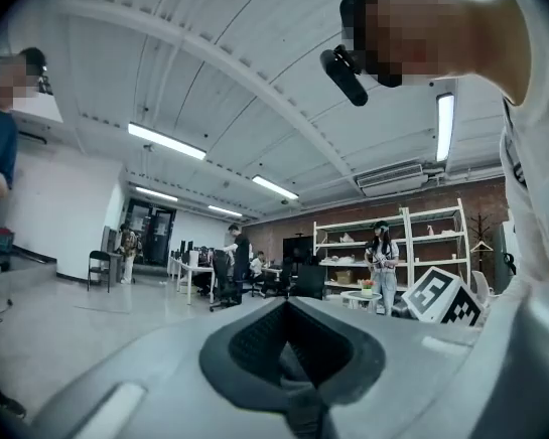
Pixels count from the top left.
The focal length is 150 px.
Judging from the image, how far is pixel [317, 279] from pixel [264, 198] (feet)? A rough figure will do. Close to 10 feet.
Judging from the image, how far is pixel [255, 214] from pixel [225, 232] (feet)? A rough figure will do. Close to 5 feet.
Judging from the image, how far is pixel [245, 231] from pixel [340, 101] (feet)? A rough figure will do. Close to 20 feet.
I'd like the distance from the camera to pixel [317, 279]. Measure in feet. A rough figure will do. It's about 8 feet away.
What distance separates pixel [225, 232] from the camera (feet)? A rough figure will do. Its depth is about 20 feet.
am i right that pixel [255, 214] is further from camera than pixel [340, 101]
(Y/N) Y
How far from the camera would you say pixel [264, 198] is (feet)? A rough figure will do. I'd say 16 feet.
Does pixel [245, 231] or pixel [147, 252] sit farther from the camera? Looks like pixel [245, 231].
